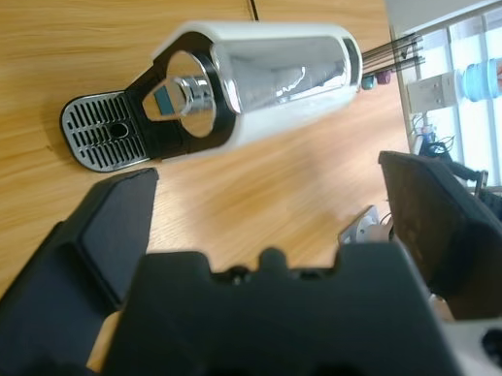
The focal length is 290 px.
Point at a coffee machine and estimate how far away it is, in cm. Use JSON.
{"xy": [255, 84], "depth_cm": 22.0}
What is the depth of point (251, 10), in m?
0.50
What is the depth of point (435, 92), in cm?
191.1
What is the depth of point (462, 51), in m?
1.90
